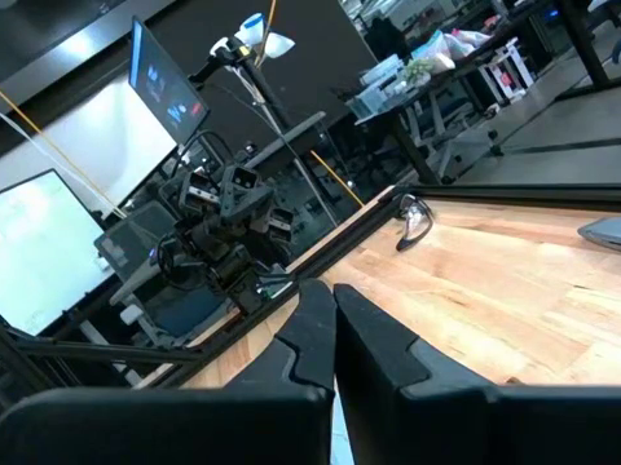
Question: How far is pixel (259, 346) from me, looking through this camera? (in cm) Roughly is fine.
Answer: About 67 centimeters from the camera.

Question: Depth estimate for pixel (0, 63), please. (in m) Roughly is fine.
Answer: It's roughly 2.78 meters from the lens.

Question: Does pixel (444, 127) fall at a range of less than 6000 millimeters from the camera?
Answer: Yep.

